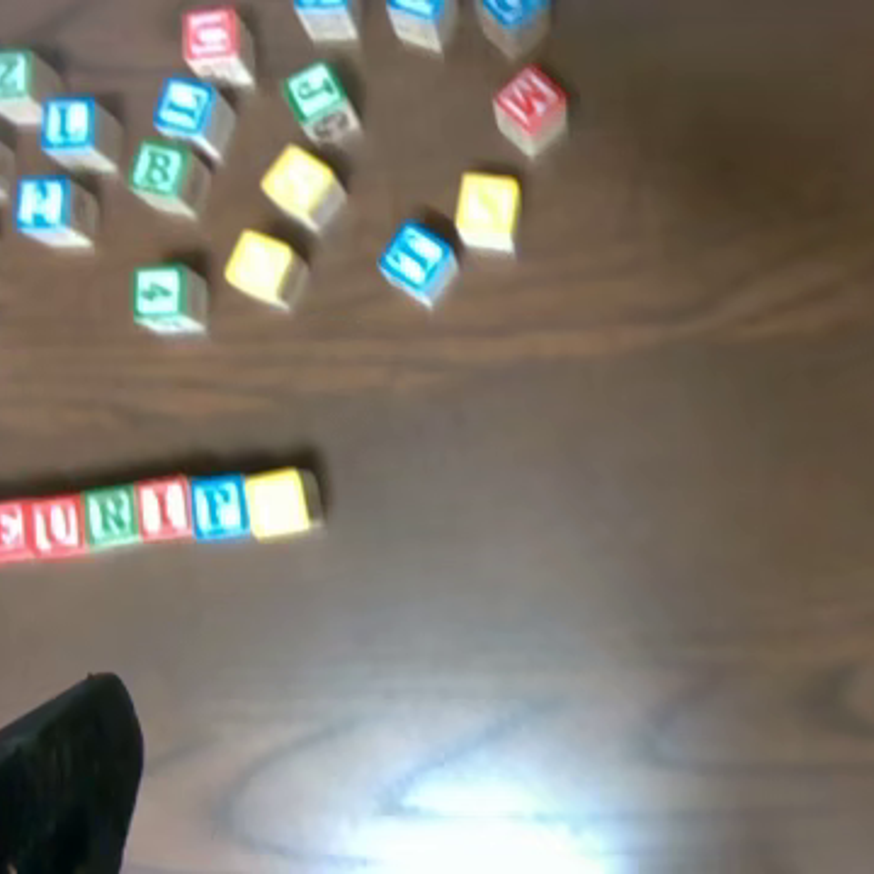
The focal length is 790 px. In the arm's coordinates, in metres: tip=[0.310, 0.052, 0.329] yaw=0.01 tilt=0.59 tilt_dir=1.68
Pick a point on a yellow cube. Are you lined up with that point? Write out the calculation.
Yellow cube: pixel (491, 193)
Where the gripper would land: (555, 593)
Error right in the picture: about -0.034 m
Error up in the picture: about 0.212 m
Picture right, in the arm's axes = (cos(yaw), sin(yaw)) = (cos(0.01), sin(0.01)) = (1.000, 0.010)
Picture up, in the arm's axes = (-sin(yaw), cos(yaw)) = (-0.010, 1.000)
Move = error right * picture right + error up * picture up = -0.034 * (1.000, 0.010) + 0.212 * (-0.010, 1.000) = (-0.036, 0.212) m
Goal = tip + move = (0.310, 0.052) + (-0.036, 0.212) = (0.274, 0.264) m
Length of the move = sqrt((-0.036)^2 + 0.212^2) = 0.215 m
Lined up (within 0.02 m)? 0.215 >= 0.02, so no
